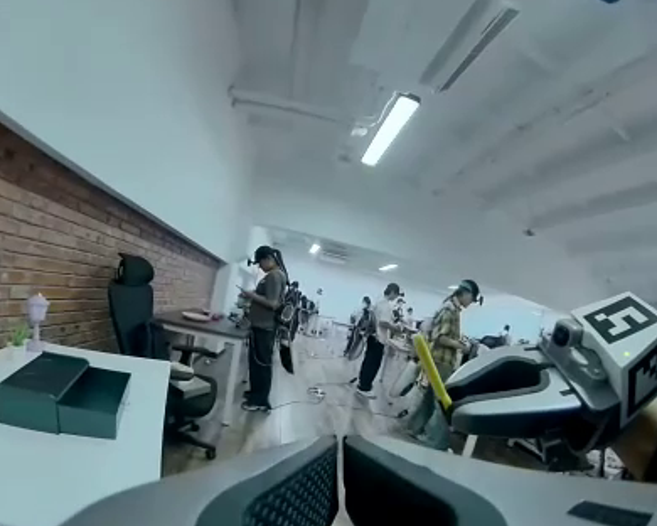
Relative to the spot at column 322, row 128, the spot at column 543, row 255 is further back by 0.76 m.
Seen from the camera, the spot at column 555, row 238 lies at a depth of 3.50 m.
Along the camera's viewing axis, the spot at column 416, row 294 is 4.49 m out.
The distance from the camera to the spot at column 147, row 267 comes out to 1.34 m.
